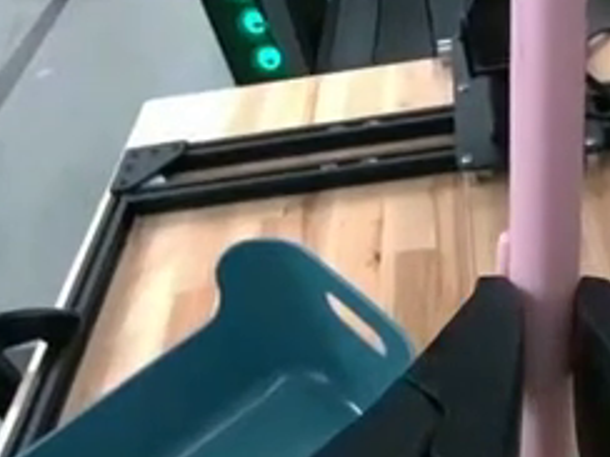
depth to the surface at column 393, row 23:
238.7 cm
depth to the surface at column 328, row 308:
53.6 cm
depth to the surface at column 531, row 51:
8.9 cm
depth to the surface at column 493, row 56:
66.2 cm
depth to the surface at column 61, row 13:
340.1 cm
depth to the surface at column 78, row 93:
289.6 cm
